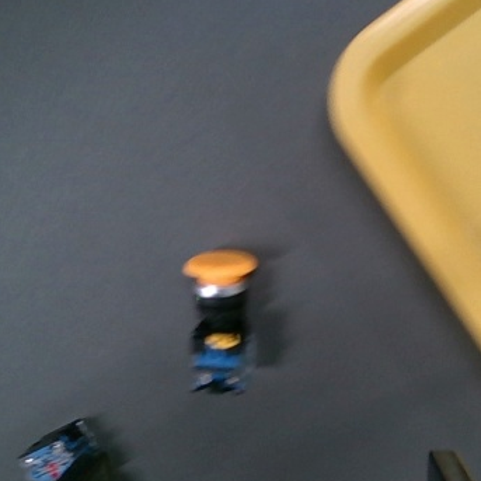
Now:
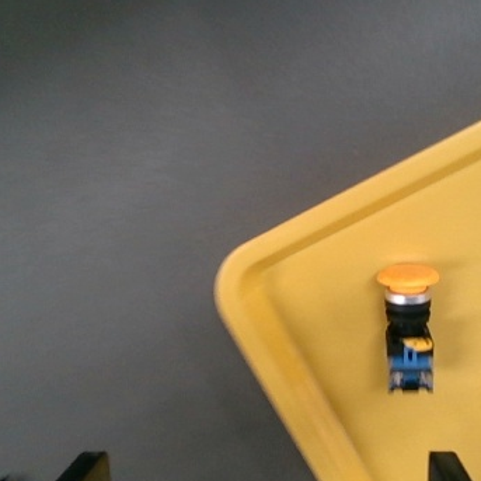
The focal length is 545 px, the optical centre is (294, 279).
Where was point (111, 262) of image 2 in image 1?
[179, 111]
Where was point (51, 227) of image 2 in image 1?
[96, 77]
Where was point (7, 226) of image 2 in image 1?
[40, 86]
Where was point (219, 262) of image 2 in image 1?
[320, 86]
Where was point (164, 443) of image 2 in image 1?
[269, 346]
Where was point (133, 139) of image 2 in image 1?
out of view
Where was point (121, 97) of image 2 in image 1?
out of view
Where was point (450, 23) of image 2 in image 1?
out of view
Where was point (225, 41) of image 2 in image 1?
out of view
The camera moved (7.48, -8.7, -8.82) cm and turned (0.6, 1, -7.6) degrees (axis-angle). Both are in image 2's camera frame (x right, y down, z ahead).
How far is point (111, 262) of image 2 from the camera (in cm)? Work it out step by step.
Same point in image 1: (179, 111)
Lens distortion: small
With the camera's turn undone = (179, 111) rotated by (-0.6, -1, 7.6) degrees = (192, 102)
Disparity in y = 102 - 262 = -160 px
Pixels from centre = 102 - 279 = -177 px
Depth = (focal length * move down - pixels from centre * move ahead) / disparity = (545 * (-8.7) - (-177) * (-8.82)) / (-160) = (-4741.5 - 1561.14) / (-160) = -6302.64 / (-160) = 39.4 cm
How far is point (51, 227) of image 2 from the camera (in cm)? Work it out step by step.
Same point in image 1: (96, 77)
Lens distortion: small
With the camera's turn undone = (96, 77) rotated by (-0.6, -1, 7.6) degrees = (114, 57)
Disparity in y = 57 - 227 = -170 px
Pixels from centre = 57 - 279 = -222 px
Depth = (focal length * move down - pixels from centre * move ahead) / disparity = (545 * (-8.7) - (-222) * (-8.82)) / (-170) = (-4741.5 - 1958.04) / (-170) = -6699.54 / (-170) = 39.4 cm
